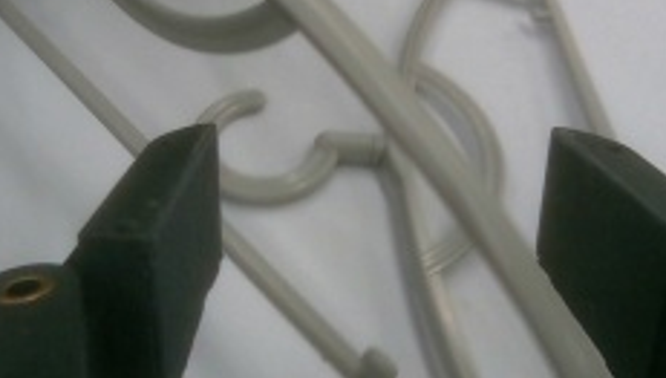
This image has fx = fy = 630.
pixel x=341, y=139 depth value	27.2 cm.
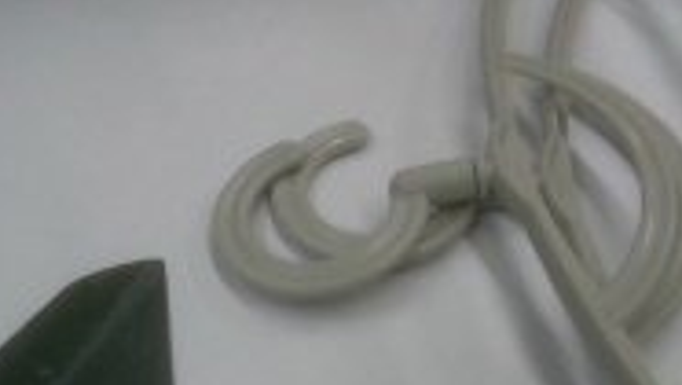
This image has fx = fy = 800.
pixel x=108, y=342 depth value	8.0 cm.
